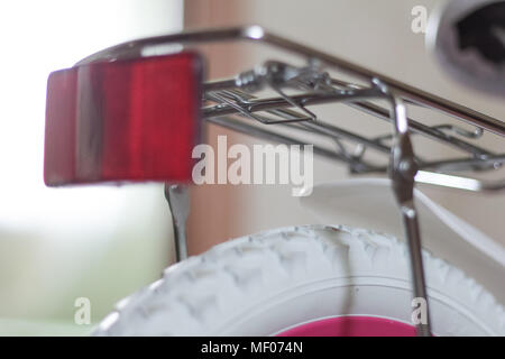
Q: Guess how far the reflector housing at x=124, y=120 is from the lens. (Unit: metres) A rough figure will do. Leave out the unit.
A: 0.47
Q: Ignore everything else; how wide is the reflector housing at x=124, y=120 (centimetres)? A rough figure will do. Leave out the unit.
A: 8
